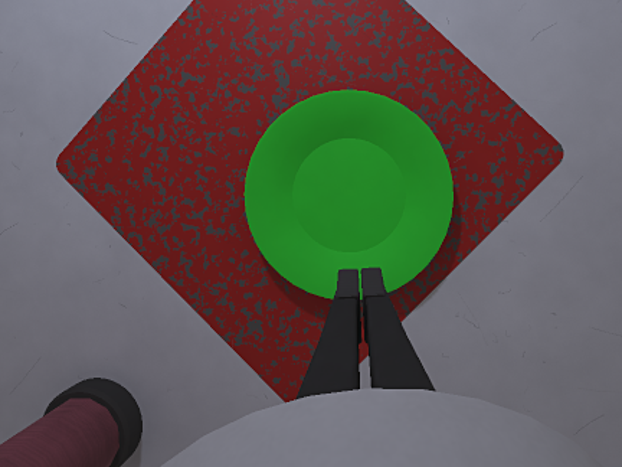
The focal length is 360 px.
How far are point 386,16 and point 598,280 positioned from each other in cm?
30.0

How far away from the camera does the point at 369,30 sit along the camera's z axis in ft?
1.016

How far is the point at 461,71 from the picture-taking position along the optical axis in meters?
0.296

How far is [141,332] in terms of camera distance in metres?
0.395

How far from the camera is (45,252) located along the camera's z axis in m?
0.408

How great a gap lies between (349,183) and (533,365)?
23.1 cm

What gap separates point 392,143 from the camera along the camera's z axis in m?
0.309

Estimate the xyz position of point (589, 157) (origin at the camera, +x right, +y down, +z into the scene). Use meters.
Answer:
(0.244, -0.065, 0.280)

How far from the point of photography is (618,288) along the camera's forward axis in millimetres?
288

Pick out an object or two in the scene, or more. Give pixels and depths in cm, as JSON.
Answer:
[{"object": "plate", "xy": [349, 190], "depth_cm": 32.7}]

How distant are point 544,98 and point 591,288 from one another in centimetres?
17.2

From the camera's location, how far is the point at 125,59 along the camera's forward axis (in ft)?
1.201

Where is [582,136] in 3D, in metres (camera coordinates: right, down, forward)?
(0.238, -0.084, 0.279)

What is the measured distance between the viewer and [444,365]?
331 millimetres
